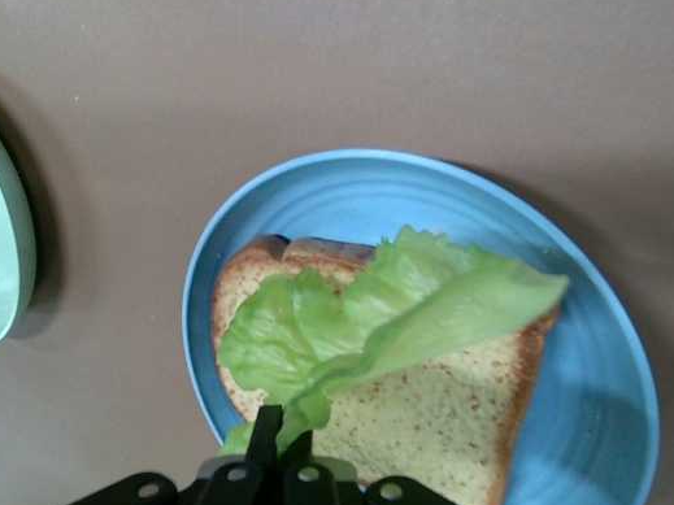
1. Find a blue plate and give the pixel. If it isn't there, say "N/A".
(591, 461)
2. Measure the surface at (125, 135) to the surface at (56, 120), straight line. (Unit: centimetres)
5
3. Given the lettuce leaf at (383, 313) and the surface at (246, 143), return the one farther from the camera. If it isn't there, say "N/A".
surface at (246, 143)
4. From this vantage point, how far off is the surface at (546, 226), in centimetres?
17
